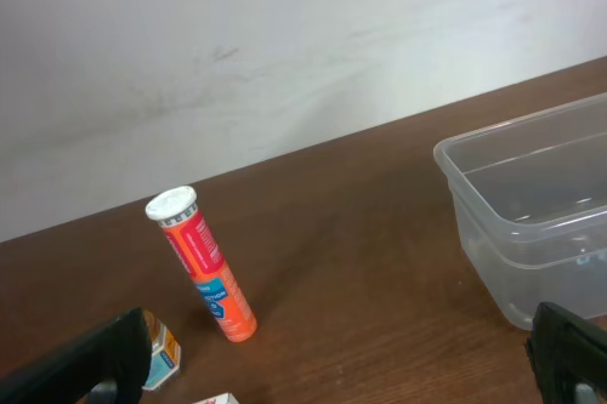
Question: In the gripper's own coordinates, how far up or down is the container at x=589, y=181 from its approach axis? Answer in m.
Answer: It's 0.076 m down in the gripper's frame.

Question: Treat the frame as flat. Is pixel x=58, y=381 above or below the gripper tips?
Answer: In the frame, pixel x=58, y=381 is below the gripper tips.

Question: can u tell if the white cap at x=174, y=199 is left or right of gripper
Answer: Left.

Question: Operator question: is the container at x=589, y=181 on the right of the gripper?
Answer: Yes

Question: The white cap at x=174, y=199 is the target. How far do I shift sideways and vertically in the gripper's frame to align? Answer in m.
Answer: Move 0.113 m left and 0.051 m down.

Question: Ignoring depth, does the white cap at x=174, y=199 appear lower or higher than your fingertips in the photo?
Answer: The white cap at x=174, y=199 is higher in the photo.

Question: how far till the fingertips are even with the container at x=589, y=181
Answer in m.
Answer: About 0.243 m, forward only.

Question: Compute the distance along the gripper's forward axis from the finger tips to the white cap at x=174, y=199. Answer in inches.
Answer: 6.4 in more.

